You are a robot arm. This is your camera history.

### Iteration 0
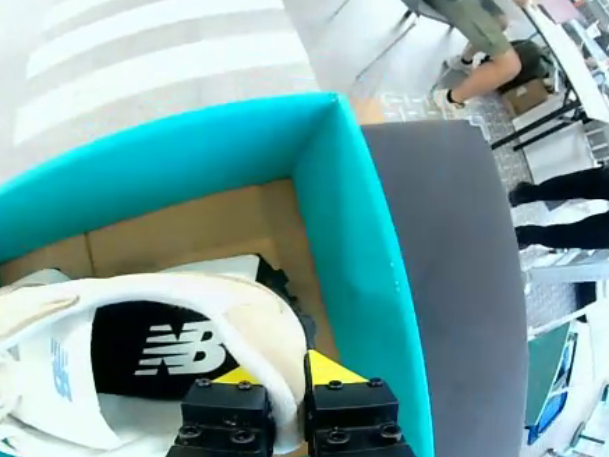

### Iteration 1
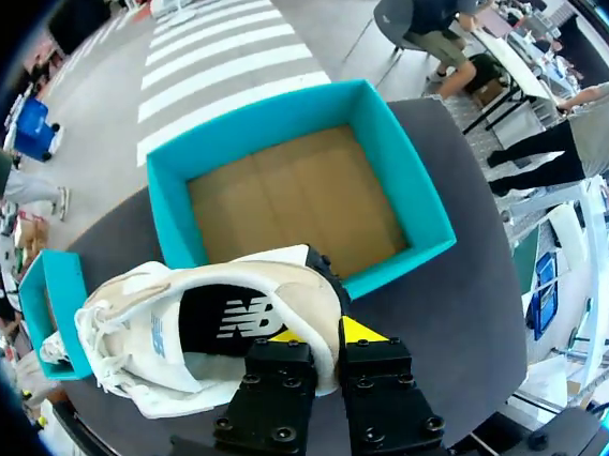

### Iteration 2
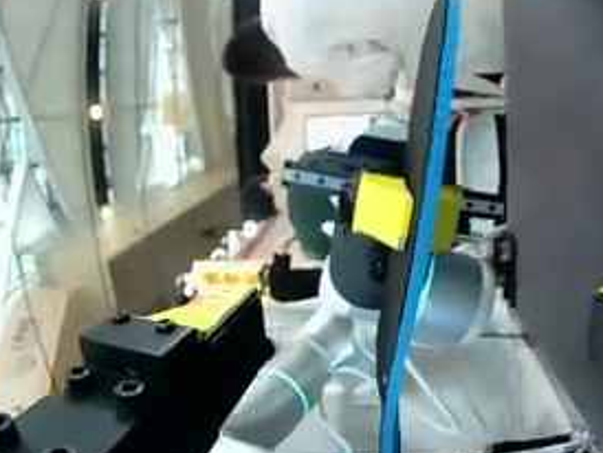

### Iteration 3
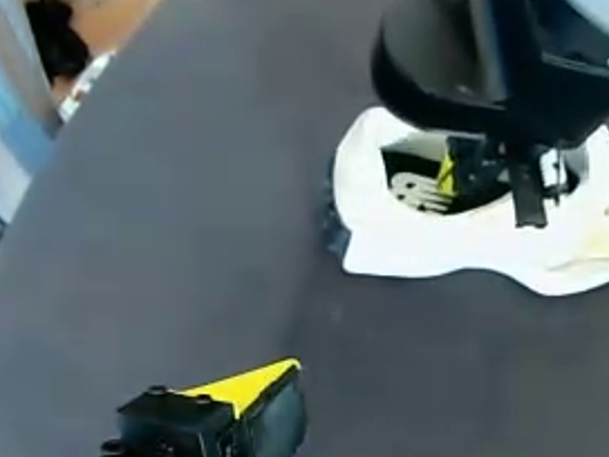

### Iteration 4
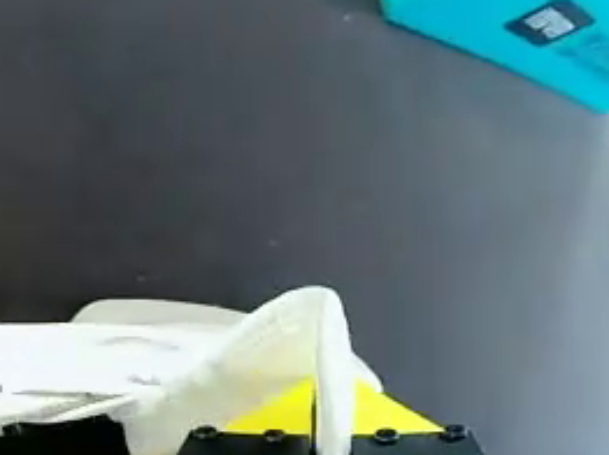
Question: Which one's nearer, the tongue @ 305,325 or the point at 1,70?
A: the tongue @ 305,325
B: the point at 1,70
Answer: A: the tongue @ 305,325

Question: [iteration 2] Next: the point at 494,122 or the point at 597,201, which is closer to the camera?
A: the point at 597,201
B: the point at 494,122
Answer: A: the point at 597,201

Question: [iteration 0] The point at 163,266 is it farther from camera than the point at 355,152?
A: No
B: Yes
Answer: B: Yes

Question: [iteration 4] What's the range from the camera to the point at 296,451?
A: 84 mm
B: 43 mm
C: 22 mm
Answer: A: 84 mm

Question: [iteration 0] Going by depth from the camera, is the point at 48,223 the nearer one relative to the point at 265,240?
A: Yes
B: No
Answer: A: Yes

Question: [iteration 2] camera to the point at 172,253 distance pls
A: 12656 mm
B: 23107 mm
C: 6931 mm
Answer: C: 6931 mm

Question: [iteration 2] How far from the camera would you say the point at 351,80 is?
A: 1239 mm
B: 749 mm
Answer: A: 1239 mm

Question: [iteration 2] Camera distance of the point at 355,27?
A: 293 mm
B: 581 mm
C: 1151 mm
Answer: C: 1151 mm

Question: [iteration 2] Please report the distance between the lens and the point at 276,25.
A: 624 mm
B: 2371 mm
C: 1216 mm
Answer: C: 1216 mm

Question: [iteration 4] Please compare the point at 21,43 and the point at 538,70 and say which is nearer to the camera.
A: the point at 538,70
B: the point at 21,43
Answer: B: the point at 21,43

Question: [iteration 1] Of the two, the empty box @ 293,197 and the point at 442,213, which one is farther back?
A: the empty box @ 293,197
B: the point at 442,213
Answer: A: the empty box @ 293,197

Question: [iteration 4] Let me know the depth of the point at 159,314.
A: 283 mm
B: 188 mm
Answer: B: 188 mm

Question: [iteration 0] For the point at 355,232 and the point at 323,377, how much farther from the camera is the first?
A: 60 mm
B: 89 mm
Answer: B: 89 mm

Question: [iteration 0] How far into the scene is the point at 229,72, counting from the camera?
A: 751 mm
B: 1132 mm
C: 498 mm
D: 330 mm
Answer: B: 1132 mm

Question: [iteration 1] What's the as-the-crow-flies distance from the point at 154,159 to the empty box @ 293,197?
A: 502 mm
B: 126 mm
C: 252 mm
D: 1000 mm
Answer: C: 252 mm

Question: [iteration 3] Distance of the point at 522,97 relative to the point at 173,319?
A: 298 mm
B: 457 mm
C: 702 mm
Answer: A: 298 mm

